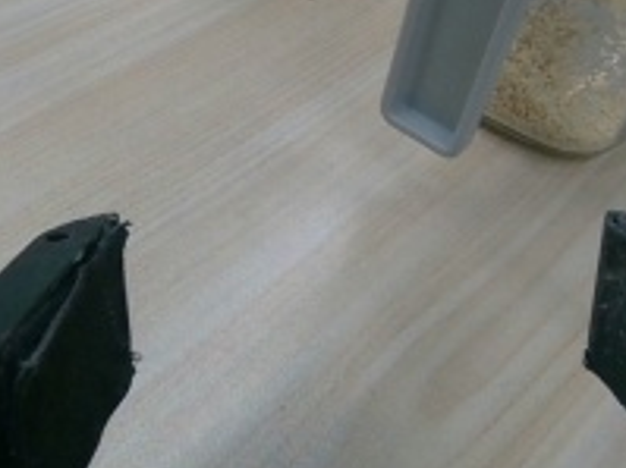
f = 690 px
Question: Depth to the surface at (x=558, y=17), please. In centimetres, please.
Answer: 15.9 cm

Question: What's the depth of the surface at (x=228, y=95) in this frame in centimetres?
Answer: 19.1 cm

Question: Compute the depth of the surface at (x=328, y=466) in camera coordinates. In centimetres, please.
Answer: 13.4 cm

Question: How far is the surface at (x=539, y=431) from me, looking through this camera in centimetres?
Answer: 14.2 cm

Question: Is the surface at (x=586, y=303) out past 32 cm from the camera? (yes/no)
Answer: no

